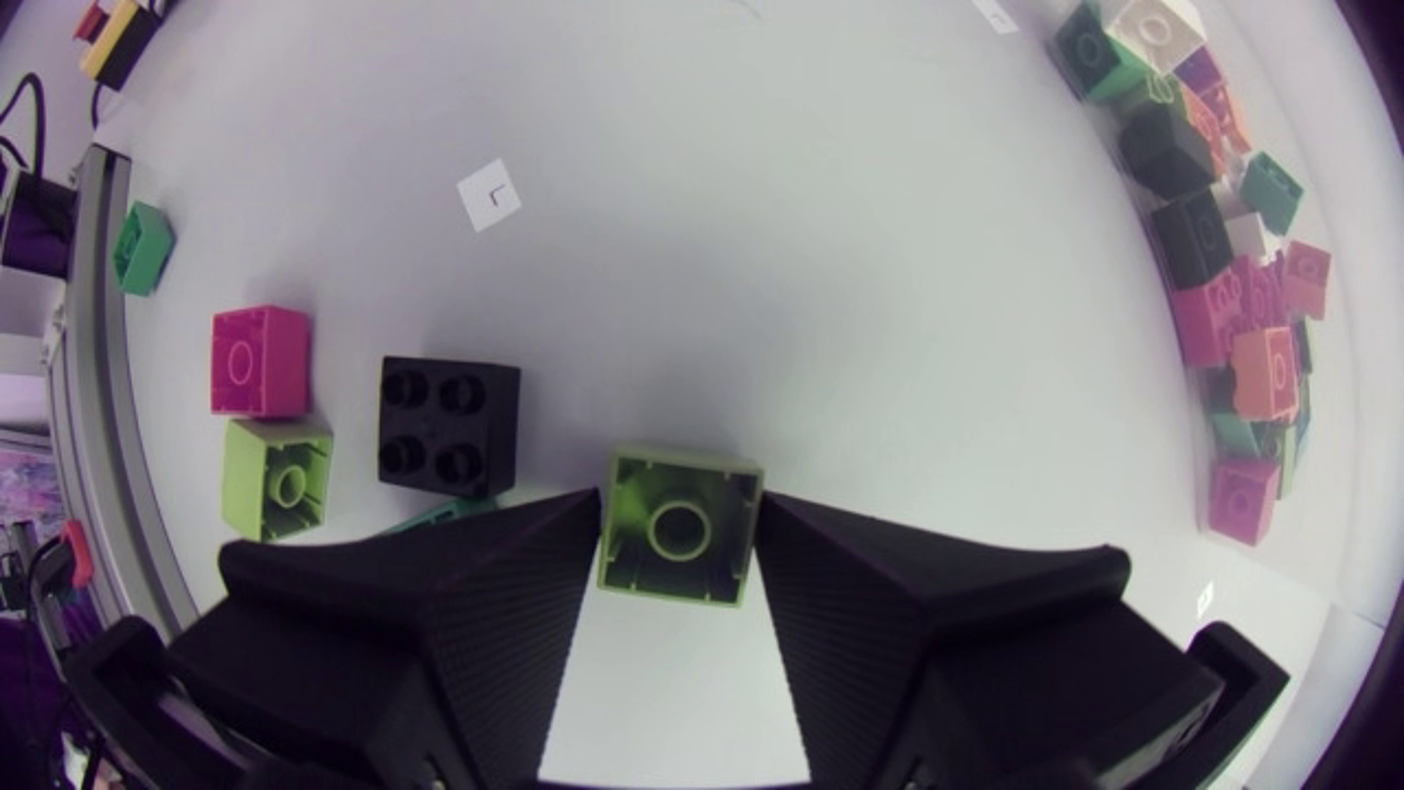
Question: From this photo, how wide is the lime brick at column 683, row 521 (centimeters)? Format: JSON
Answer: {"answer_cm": 3.6}

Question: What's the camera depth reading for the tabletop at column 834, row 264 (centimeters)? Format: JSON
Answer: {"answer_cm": 12.5}

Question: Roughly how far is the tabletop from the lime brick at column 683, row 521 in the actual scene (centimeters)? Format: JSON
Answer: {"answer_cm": 7.6}

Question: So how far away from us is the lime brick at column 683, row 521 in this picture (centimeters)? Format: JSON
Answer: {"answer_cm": 12.0}

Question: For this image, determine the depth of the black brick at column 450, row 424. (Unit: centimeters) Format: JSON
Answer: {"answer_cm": 10.6}

